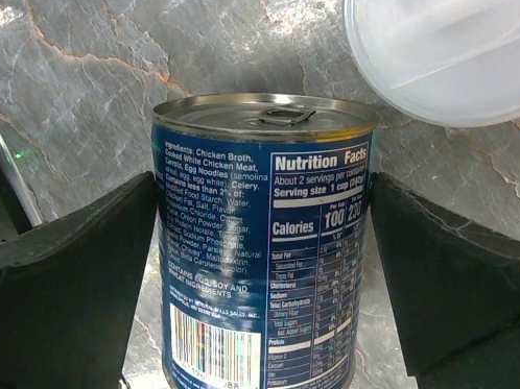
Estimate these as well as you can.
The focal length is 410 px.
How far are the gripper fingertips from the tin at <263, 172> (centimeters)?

3.5cm

